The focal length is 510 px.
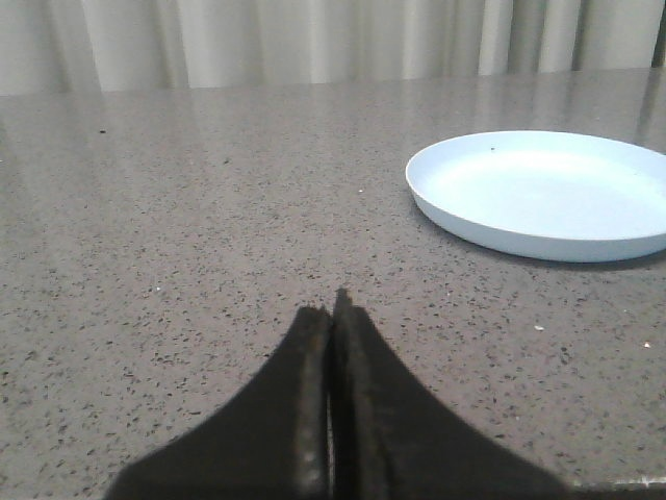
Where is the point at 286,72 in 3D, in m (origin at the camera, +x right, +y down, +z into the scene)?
(-0.068, -0.221, 0.734)

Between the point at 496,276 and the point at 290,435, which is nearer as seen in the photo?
the point at 290,435

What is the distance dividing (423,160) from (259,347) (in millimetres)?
211

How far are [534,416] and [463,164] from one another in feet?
0.82

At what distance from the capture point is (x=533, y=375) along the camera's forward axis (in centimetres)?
20.6

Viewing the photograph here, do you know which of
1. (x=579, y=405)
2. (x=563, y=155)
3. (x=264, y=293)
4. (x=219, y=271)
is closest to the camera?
(x=579, y=405)

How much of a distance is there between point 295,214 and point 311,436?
11.07 inches

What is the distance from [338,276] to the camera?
27.5 centimetres

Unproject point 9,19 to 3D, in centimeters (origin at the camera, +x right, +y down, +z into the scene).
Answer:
(-43.9, -28.1, 69.5)

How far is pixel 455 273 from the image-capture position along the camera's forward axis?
273mm

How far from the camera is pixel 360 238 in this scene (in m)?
0.31

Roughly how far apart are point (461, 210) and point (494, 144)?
111 mm

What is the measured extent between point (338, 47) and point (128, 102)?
29.0 cm

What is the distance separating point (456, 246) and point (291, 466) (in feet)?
0.83

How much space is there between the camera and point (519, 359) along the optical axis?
21.4 centimetres

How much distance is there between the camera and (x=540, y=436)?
18.0 cm

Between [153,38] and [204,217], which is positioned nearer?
[204,217]

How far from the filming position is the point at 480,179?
38.6 cm

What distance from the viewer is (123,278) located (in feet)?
0.93

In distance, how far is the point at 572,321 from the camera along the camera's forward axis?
234 millimetres

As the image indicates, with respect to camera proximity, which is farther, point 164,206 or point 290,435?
point 164,206

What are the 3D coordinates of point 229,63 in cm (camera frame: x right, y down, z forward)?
(-14.6, -23.0, 71.8)

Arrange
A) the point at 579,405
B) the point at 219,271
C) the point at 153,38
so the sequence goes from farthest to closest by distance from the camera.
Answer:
the point at 153,38 → the point at 219,271 → the point at 579,405
